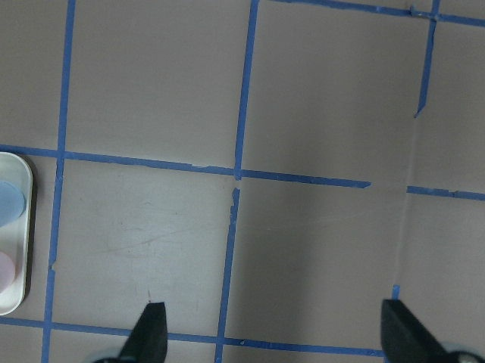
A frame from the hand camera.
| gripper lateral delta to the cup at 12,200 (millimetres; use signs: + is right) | -316 |
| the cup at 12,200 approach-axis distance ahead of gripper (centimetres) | 29.5 |
